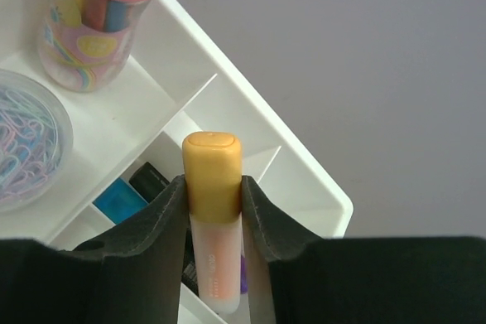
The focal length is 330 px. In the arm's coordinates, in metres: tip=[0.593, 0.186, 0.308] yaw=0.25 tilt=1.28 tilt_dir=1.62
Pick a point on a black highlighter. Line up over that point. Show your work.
Black highlighter: pixel (149, 180)
Going straight down, the gripper lands at: (214, 183)
Offset right in the picture ≈ -0.009 m
Offset up in the picture ≈ 0.013 m
Picture right, in the arm's axes = (cos(yaw), sin(yaw)) = (cos(0.25), sin(0.25)) = (0.969, 0.247)
Picture up, in the arm's axes = (-sin(yaw), cos(yaw)) = (-0.247, 0.969)
Move = offset right × picture right + offset up × picture up = -0.009 × (0.969, 0.247) + 0.013 × (-0.247, 0.969) = (-0.012, 0.010) m
Goal = tip + move = (0.593, 0.186) + (-0.012, 0.010) = (0.581, 0.196) m
Distance to move = √((-0.012)² + 0.010²) = 0.016 m
Lined up to begin with (within 0.02 m)? 0.016 < 0.02, so yes
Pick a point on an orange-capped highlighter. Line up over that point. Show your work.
Orange-capped highlighter: pixel (213, 222)
Going straight down, the gripper lands at: (214, 183)
Offset right in the picture ≈ -0.003 m
Offset up in the picture ≈ -0.018 m
Picture right, in the arm's axes = (cos(yaw), sin(yaw)) = (cos(0.25), sin(0.25)) = (0.969, 0.247)
Picture up, in the arm's axes = (-sin(yaw), cos(yaw)) = (-0.247, 0.969)
Move = offset right × picture right + offset up × picture up = -0.003 × (0.969, 0.247) + (-0.018) × (-0.247, 0.969) = (0.002, -0.018) m
Goal = tip + move = (0.593, 0.186) + (0.002, -0.018) = (0.595, 0.168) m
Distance to move = √(0.002² + (-0.018)²) = 0.018 m
Lined up to begin with (within 0.02 m)? 0.018 < 0.02, so yes
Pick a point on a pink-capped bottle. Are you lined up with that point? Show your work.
Pink-capped bottle: pixel (105, 14)
Going straight down, the gripper lands at: (214, 183)
Offset right in the picture ≈ -0.056 m
Offset up in the picture ≈ 0.067 m
Picture right, in the arm's axes = (cos(yaw), sin(yaw)) = (cos(0.25), sin(0.25)) = (0.969, 0.247)
Picture up, in the arm's axes = (-sin(yaw), cos(yaw)) = (-0.247, 0.969)
Move = offset right × picture right + offset up × picture up = -0.056 × (0.969, 0.247) + 0.067 × (-0.247, 0.969) = (-0.071, 0.051) m
Goal = tip + move = (0.593, 0.186) + (-0.071, 0.051) = (0.522, 0.237) m
Distance to move = √((-0.071)² + 0.051²) = 0.087 m
Lined up (within 0.02 m)? 0.087 ≥ 0.02, so no
